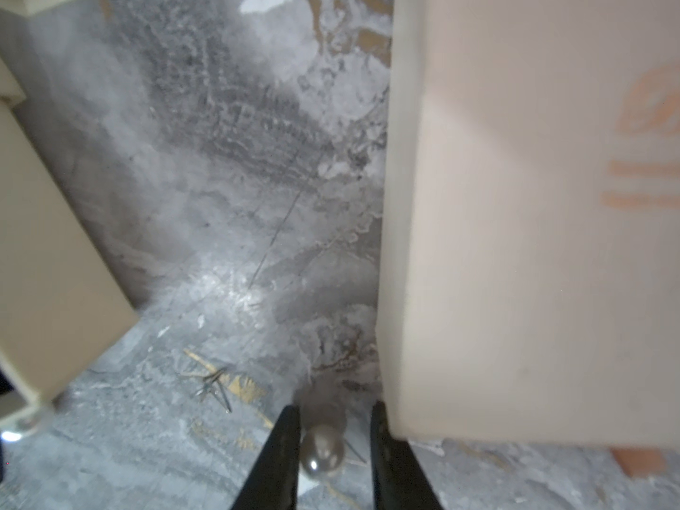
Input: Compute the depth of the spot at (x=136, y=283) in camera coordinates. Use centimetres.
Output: The depth of the spot at (x=136, y=283) is 9.0 centimetres.
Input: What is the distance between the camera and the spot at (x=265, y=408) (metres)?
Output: Seen from the camera, the spot at (x=265, y=408) lies at a depth of 0.100 metres.
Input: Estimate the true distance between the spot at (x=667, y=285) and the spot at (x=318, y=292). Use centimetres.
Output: The straight-line distance between the spot at (x=667, y=285) and the spot at (x=318, y=292) is 6.8 centimetres.
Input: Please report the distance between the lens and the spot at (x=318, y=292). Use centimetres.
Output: The spot at (x=318, y=292) is at a depth of 8.8 centimetres.
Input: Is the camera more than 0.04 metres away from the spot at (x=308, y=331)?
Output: yes
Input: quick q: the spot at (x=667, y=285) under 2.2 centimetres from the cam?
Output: no
